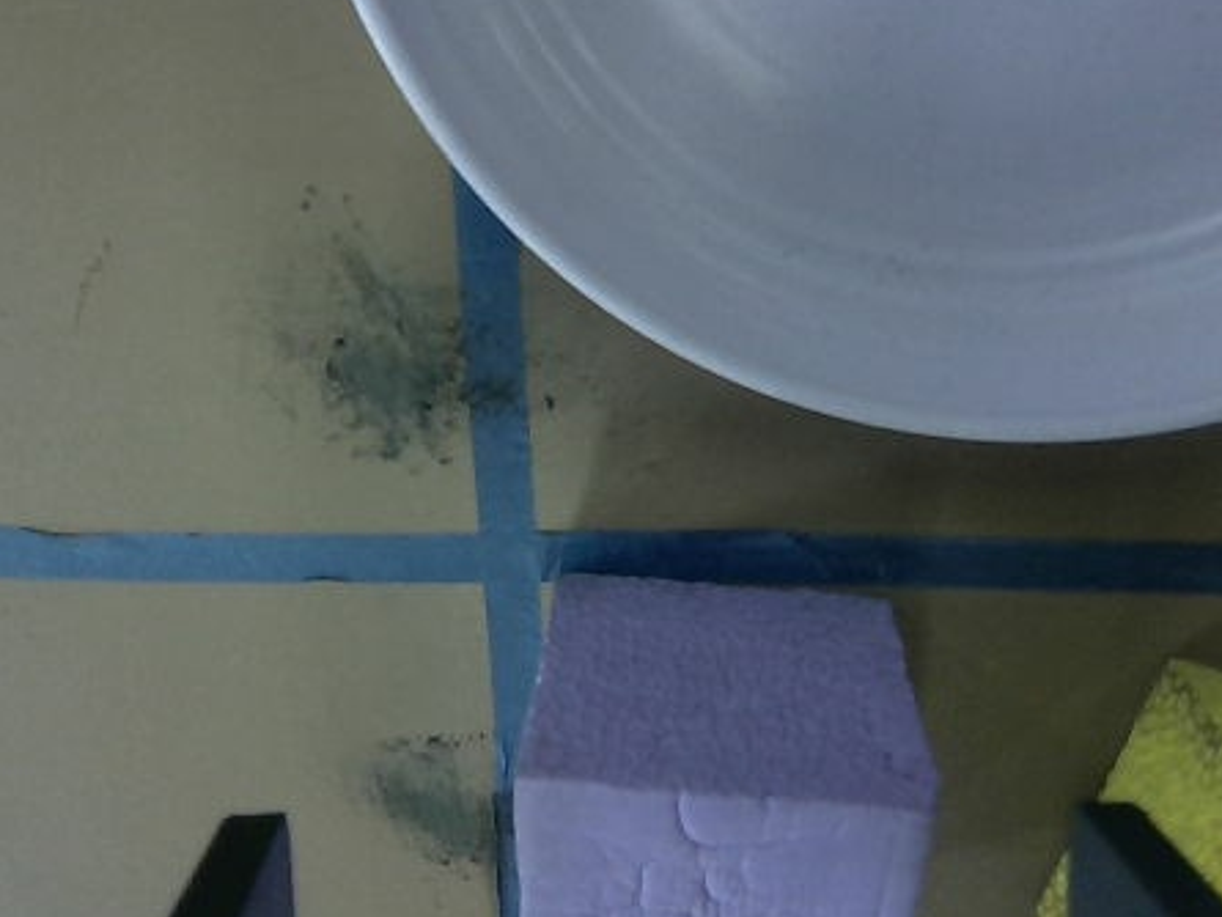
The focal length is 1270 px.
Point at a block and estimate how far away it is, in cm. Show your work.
Pixel: (723, 783)
Edge pixels: (514, 807), (932, 807)
Size in the image = 932 − 514 = 418 px
Real size ≈ 5.5 cm
Depth = focal length × real size ÷ size in the image = 1270 × 5.5 ÷ 418 = 16.7 cm
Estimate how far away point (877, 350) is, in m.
0.187
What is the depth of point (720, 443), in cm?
21.6
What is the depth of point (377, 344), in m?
0.216
